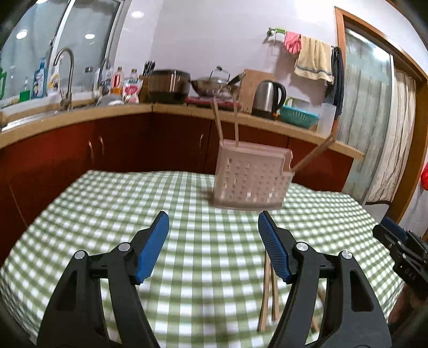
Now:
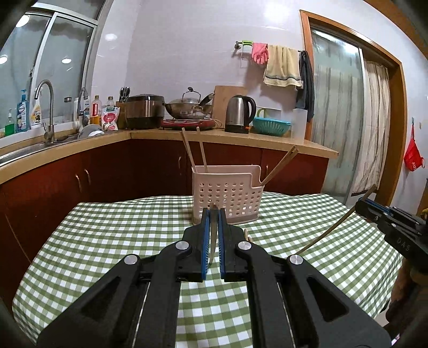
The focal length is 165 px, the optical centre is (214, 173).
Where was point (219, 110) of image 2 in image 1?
[245, 94]
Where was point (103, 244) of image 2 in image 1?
[108, 216]
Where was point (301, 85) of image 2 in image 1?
[331, 80]
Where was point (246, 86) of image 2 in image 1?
[275, 73]
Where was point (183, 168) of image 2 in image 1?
[203, 148]
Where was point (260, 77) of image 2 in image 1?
[290, 67]
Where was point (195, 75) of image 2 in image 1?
[224, 57]
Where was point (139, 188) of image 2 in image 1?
[155, 163]
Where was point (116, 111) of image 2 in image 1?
[138, 84]
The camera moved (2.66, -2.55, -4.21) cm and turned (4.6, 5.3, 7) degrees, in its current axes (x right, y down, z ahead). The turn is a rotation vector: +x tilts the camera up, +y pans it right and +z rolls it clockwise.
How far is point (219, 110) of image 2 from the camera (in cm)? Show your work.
Same point in image 1: (245, 94)
Lens distortion: too large to triangulate
Estimated depth ≈ 121.7 cm
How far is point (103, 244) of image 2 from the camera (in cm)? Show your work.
Same point in image 1: (108, 216)
Lens distortion: too large to triangulate
Estimated depth ≈ 29.2 cm
